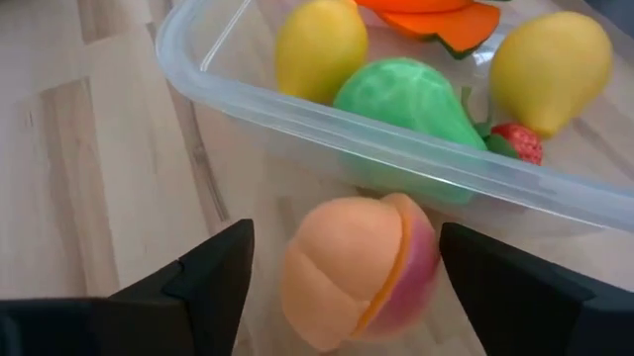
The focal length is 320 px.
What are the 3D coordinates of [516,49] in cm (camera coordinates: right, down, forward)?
(8.8, -5.7, 13.9)

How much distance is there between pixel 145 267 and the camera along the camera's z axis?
14.2 centimetres

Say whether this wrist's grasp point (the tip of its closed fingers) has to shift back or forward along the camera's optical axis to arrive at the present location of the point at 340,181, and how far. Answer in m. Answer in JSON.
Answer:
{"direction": "forward", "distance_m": 0.045}

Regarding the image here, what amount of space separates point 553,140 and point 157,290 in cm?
18.0

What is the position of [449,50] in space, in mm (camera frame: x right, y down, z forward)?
(71, -68, 168)

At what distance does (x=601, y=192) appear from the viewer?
7.7 centimetres

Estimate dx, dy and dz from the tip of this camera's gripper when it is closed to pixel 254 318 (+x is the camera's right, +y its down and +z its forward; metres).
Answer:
(-0.035, 0.038, 0.021)

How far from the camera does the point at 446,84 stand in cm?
11.8

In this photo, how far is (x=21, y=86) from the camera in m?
0.197

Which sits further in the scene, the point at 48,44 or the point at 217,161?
the point at 48,44

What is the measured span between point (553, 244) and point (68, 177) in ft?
0.766

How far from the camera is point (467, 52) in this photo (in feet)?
0.550

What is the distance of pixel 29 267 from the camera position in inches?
5.74

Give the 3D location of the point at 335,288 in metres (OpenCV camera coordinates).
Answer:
(0.006, 0.030, 0.089)

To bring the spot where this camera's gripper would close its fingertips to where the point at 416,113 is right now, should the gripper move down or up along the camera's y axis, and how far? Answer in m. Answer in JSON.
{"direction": "up", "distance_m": 0.042}

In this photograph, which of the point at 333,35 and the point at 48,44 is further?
the point at 48,44

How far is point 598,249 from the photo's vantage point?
0.133 metres

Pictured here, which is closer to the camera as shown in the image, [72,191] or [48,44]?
[72,191]

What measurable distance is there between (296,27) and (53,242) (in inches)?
6.02

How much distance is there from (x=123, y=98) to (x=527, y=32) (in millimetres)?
211

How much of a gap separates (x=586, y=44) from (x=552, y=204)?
0.090 metres

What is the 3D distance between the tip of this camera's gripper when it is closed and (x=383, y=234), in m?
0.021

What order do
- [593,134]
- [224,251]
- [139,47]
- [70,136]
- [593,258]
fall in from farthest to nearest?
[139,47], [70,136], [593,134], [593,258], [224,251]

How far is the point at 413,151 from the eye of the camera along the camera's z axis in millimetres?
87

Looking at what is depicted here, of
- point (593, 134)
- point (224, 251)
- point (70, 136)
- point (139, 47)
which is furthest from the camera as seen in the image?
point (139, 47)

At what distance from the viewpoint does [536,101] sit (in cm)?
13.2

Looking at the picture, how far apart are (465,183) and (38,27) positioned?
28.9cm
